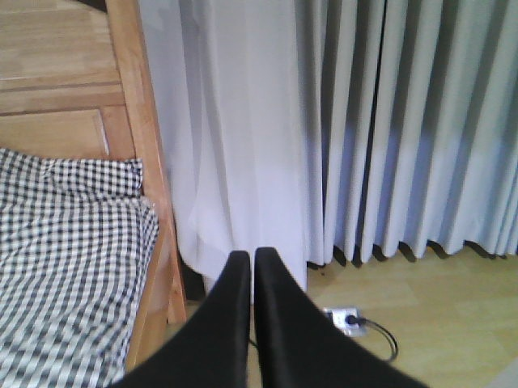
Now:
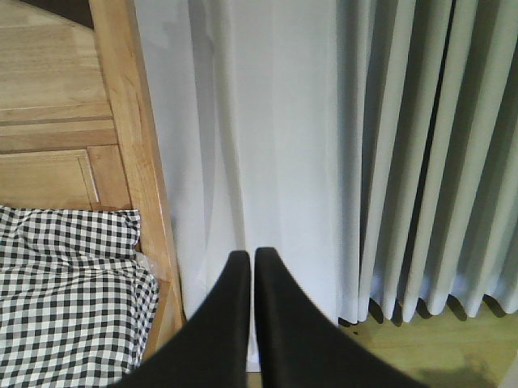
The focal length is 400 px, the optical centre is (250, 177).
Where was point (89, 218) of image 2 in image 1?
[102, 165]
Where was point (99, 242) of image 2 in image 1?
[110, 184]
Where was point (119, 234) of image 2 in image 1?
[126, 178]
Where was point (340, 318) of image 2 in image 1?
[309, 262]
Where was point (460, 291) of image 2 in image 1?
[409, 237]
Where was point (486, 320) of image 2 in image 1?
[431, 261]
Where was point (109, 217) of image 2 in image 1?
[118, 165]
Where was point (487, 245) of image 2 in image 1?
[427, 194]
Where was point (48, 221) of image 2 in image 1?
[69, 168]
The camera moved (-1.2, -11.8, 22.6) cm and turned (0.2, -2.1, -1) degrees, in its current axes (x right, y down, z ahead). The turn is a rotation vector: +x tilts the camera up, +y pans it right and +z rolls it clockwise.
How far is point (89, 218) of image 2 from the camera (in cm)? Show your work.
Match in image 1: (102, 165)
Lens distortion: small
With the camera's turn undone = (102, 165) rotated by (-0.2, 2.1, 1) degrees = (119, 164)
Parallax in y = 164 - 218 = -54 px
Pixels from centre = 164 - 177 = -13 px
Depth = (focal length × move down - pixels from centre × move ahead) / parallax = (400 × (-11.8) - (-13) × 22.6) / (-54) = (-4720 - (-293.8)) / (-54) = -4426.2 / (-54) = 82.0 cm
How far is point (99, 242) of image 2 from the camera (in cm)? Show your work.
Match in image 1: (110, 184)
Lens distortion: small
With the camera's turn undone = (110, 184) rotated by (-0.2, 2.1, 1) degrees = (126, 183)
Parallax in y = 183 - 242 = -59 px
Pixels from centre = 183 - 177 = 6 px
Depth = (focal length × move down - pixels from centre × move ahead) / parallax = (400 × (-11.8) - 6 × 22.6) / (-59) = (-4720 - 135.6) / (-59) = -4855.6 / (-59) = 82.3 cm
